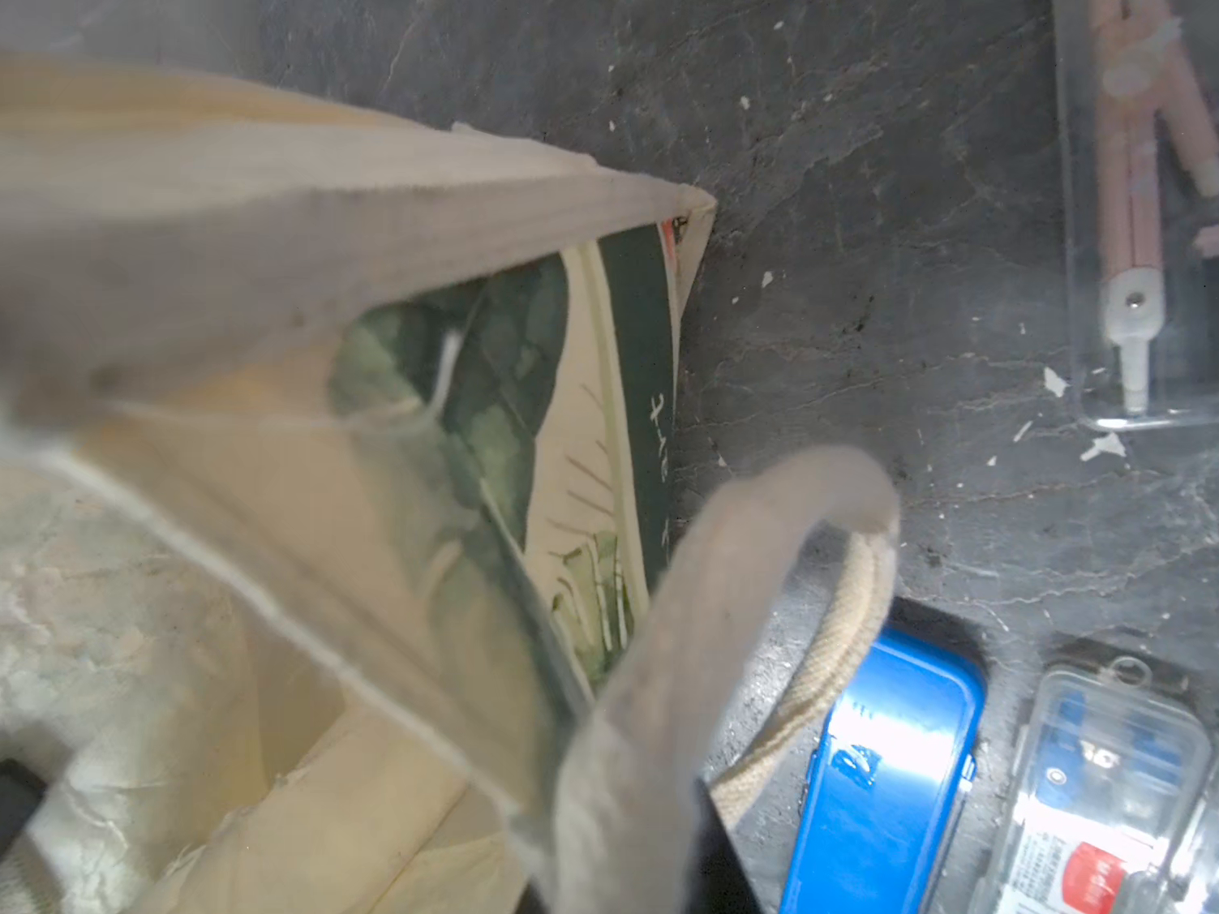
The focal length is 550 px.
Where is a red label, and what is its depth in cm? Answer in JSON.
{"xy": [1092, 877], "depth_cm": 19.1}
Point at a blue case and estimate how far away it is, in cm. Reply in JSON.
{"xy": [892, 768], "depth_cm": 21.7}
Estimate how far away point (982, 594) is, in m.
0.20
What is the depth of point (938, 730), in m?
0.21
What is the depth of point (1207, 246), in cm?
15.8
